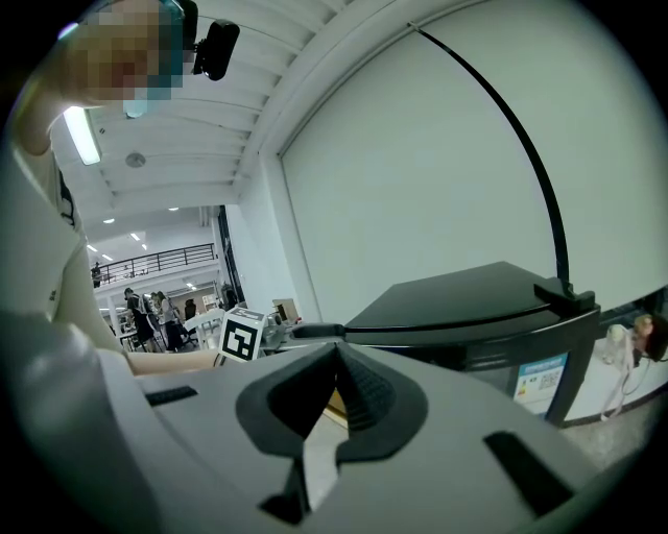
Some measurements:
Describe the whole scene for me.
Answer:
A wide fisheye view looks past dark gripper fingers into a bright indoor space with white walls and a white ceiling. A person with a blurred face is close by on the left, near a white cube with a black-and-white marker, and a dark object with a long curved black strip stands on the right. More people and a railed upper level can be seen in the background.
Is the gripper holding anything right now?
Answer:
No, it doesn't appear to be.
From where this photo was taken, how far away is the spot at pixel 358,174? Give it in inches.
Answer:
38.5 inches from the camera.
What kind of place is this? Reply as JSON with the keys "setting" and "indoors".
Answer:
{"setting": "large open workspace with white walls and an upper level with a railing", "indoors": true}
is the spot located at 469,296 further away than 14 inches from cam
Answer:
Nope
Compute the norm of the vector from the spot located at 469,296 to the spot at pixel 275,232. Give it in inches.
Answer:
Straight line: 62.5 inches.
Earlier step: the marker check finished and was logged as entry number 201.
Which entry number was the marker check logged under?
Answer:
Entry 201
